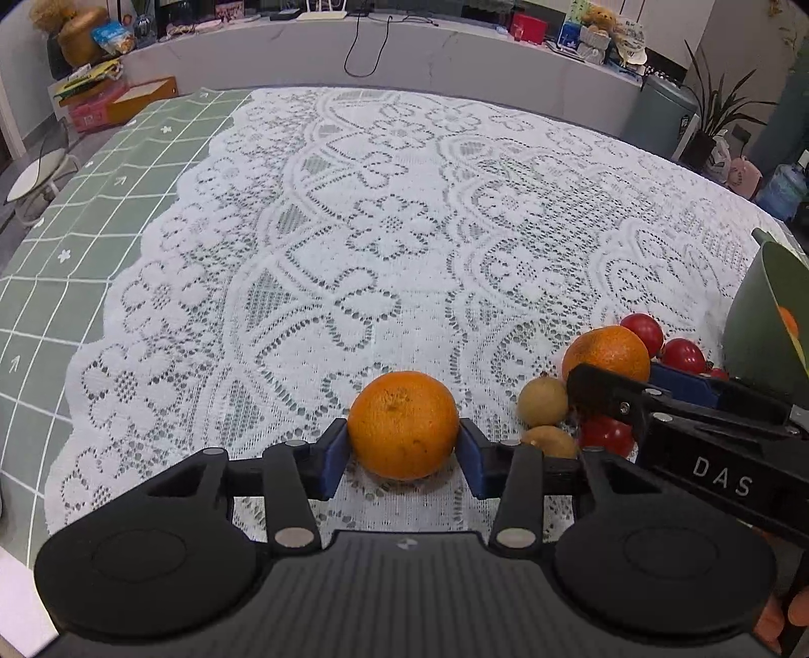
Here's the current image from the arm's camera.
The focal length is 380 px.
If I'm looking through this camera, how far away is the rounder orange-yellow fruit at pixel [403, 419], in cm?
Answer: That's 13.1cm.
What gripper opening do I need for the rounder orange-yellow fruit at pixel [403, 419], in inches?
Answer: I'd say 1.6in.
